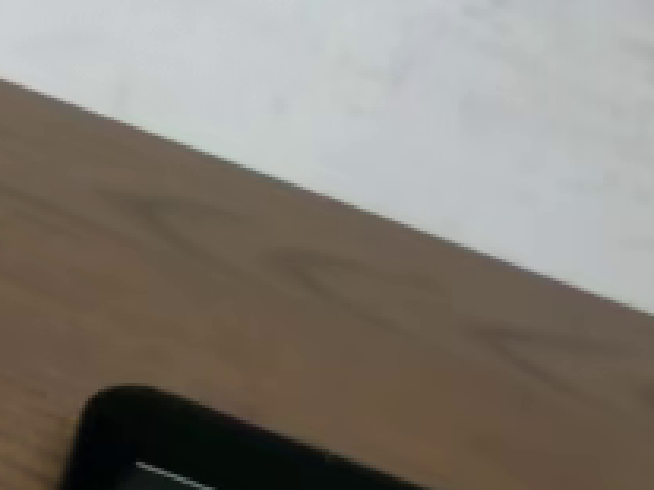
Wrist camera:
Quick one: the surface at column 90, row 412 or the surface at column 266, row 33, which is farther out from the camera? surface at column 266, row 33
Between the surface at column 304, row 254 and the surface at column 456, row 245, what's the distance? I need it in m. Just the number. 0.131
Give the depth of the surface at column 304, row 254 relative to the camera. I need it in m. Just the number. 0.561
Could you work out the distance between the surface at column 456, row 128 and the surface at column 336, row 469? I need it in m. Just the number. 0.325
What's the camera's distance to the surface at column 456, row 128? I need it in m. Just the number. 0.623
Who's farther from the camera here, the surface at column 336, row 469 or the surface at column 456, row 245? surface at column 456, row 245
